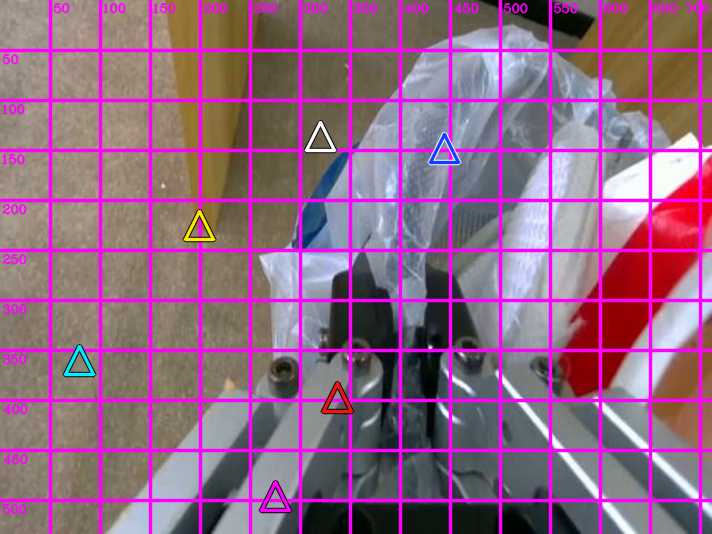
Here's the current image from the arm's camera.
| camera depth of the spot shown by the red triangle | 8.1 cm |
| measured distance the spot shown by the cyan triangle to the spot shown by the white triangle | 40.6 cm |
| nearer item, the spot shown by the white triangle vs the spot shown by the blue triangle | The spot shown by the blue triangle |
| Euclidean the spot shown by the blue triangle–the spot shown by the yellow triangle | 42.4 cm |
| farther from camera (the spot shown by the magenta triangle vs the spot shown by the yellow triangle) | The spot shown by the yellow triangle |
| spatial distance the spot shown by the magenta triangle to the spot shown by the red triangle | 2.3 cm |
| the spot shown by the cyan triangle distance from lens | 39.5 cm |
